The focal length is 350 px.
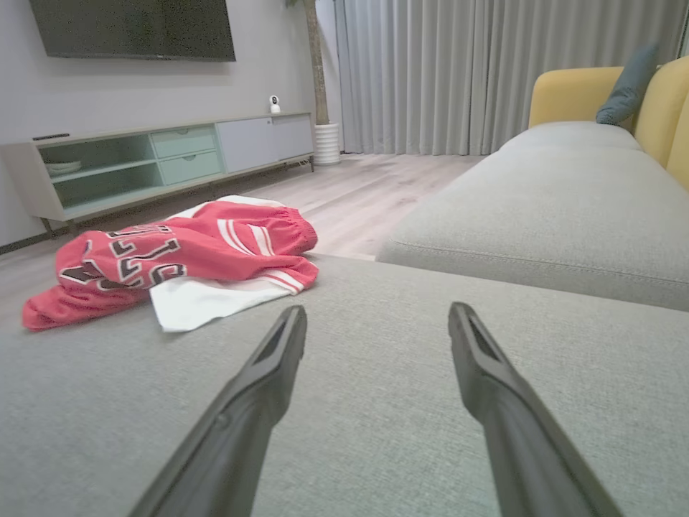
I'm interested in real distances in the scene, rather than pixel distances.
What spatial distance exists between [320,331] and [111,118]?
8.277 feet

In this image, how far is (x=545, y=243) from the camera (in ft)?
1.65

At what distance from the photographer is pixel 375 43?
3.71 metres

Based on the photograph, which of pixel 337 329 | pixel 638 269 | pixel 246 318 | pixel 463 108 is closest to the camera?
pixel 337 329

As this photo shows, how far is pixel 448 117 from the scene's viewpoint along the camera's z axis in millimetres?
3572

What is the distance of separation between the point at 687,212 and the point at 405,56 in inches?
140.64

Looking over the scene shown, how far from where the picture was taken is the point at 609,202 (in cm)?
58.8

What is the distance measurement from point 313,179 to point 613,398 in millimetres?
2905

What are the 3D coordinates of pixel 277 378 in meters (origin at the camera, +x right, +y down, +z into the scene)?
(-0.016, 0.028, 0.082)

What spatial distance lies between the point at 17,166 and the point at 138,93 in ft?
2.81

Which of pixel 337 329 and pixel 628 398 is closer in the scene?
pixel 628 398

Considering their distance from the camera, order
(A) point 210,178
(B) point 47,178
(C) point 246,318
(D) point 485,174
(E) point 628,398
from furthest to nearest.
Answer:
(A) point 210,178
(B) point 47,178
(D) point 485,174
(C) point 246,318
(E) point 628,398

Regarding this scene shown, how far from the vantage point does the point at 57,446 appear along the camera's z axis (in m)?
0.22

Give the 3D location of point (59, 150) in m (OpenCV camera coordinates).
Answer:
(-1.410, -0.534, 1.864)

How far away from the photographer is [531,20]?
295.8 cm

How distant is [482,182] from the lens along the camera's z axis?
823 millimetres

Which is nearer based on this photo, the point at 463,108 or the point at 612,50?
the point at 612,50

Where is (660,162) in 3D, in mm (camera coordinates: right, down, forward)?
(1142, -352, 1195)

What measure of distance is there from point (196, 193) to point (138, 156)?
21.40 inches

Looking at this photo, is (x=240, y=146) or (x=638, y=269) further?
(x=240, y=146)

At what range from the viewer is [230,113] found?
2921 mm

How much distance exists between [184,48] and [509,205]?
261.0 cm

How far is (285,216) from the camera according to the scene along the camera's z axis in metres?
0.51
